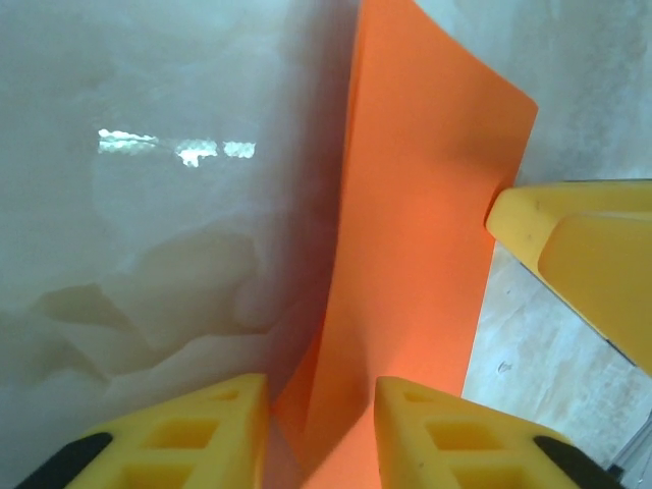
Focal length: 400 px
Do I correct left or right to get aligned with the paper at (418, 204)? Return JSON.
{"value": "right"}
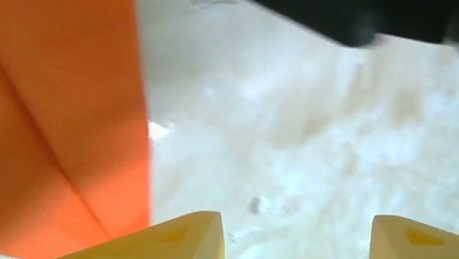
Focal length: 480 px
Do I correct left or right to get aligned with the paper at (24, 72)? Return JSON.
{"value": "left"}
